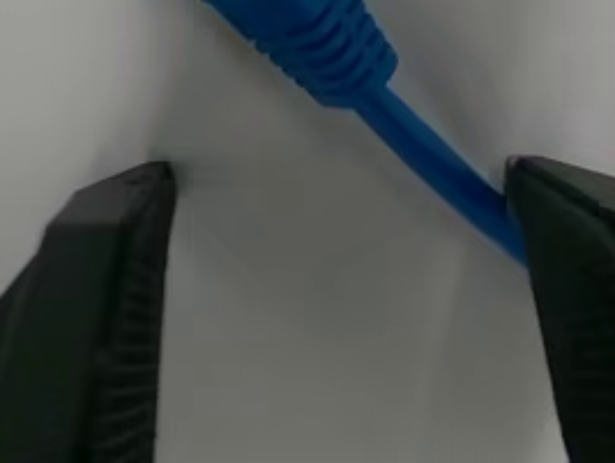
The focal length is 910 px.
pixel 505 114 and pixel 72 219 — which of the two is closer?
pixel 72 219

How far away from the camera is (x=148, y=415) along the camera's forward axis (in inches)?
3.22

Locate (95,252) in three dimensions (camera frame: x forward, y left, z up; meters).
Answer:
(0.074, 0.017, -0.002)

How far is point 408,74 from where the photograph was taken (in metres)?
0.098

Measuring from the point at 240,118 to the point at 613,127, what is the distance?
42 mm

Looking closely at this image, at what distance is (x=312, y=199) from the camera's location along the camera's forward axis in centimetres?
10.3

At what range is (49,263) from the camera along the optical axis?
0.241 ft

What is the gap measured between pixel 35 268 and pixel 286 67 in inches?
1.24

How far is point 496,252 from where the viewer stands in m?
0.109

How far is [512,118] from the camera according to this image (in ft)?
0.332

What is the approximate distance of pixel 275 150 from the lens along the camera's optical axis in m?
0.100

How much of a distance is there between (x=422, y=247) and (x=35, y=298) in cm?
5.1

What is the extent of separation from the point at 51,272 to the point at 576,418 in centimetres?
4.8

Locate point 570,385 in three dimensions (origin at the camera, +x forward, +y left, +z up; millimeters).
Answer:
(86, -24, -14)

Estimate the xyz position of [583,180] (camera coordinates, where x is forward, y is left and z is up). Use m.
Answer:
(0.089, -0.026, 0.005)

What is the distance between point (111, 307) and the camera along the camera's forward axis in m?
0.070

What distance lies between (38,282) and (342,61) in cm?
3.6

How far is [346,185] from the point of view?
10.3cm

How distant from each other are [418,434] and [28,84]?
0.062m
